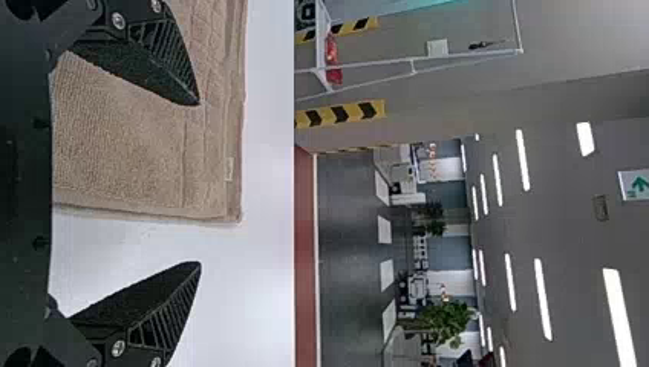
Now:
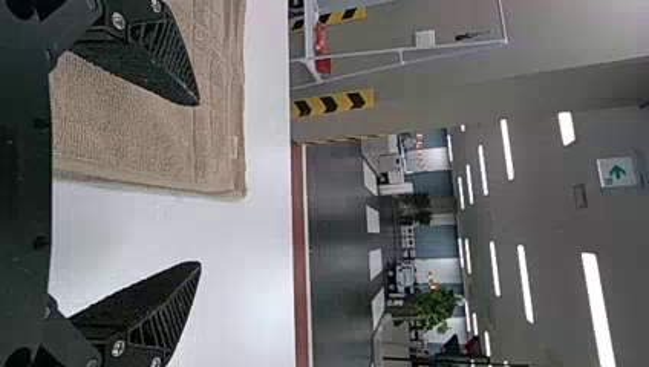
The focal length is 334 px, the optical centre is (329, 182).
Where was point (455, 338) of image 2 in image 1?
[468, 353]
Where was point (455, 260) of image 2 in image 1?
[469, 272]
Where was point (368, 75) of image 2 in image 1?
[378, 85]
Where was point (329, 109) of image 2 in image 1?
[340, 119]
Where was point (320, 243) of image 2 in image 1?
[330, 254]
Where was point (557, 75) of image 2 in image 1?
[575, 85]
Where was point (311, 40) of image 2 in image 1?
[322, 50]
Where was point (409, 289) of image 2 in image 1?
[421, 301]
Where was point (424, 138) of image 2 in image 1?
[438, 148]
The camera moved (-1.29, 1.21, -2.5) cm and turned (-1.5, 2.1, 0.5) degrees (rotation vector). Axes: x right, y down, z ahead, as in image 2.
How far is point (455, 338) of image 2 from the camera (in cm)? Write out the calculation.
Same point in image 1: (468, 353)
Lens distortion: small
Without the rotation = (468, 353) rotated by (1.5, -2.1, -0.5) degrees = (454, 339)
Parallax in x = 454 − 455 = -1 px, too small to triangulate
Depth by eye ≈ 593.6 cm
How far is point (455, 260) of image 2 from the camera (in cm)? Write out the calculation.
Same point in image 1: (469, 272)
Lens distortion: small
Without the rotation = (469, 272) rotated by (1.5, -2.1, -0.5) degrees = (455, 260)
Parallax in x = 455 − 455 = 0 px, too small to triangulate
Depth by eye ≈ 1196.2 cm
